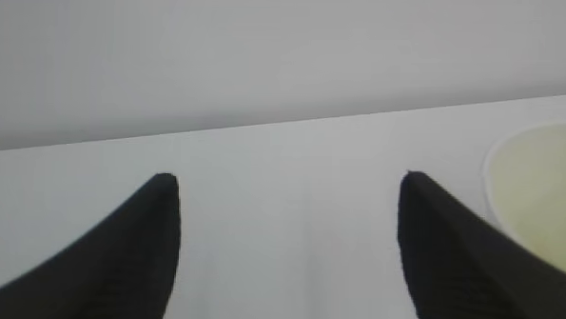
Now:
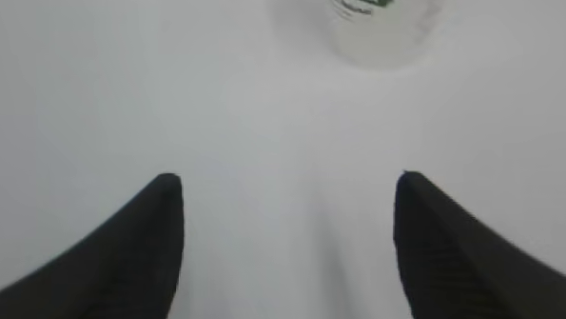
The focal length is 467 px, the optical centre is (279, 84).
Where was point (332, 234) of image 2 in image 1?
out of view
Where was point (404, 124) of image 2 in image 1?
out of view
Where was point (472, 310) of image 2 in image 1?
on the gripper
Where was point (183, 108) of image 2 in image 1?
out of view
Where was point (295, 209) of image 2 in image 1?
out of view
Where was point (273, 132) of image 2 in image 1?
out of view
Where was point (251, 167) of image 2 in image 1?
out of view
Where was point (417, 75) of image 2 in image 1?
out of view
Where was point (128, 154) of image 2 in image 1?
out of view
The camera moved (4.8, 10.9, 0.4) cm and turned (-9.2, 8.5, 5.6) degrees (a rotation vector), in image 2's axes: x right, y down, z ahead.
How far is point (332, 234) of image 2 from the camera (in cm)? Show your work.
Same point in image 1: out of view, so can't triangulate
Depth ≈ 19.9 cm
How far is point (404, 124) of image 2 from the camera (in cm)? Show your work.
Same point in image 1: out of view, so can't triangulate
Depth ≈ 23.6 cm
